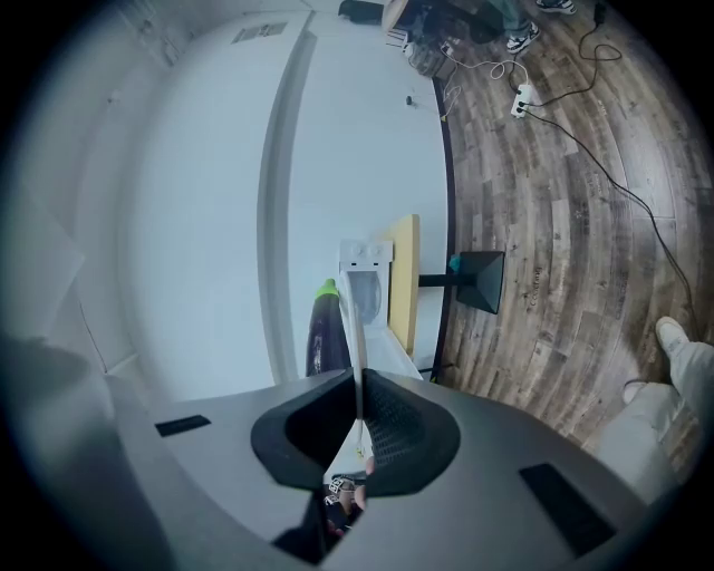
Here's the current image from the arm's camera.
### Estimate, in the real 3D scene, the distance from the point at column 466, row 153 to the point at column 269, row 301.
about 76.7 inches

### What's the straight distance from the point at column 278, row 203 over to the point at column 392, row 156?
about 36.5 inches

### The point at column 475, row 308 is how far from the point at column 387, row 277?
about 31.3 inches

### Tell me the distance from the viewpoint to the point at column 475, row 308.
about 42.7 inches

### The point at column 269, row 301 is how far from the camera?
about 44.8 inches

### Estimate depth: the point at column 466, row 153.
about 40.4 inches

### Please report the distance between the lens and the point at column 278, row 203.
about 41.2 inches

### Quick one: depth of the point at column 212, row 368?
about 38.2 inches

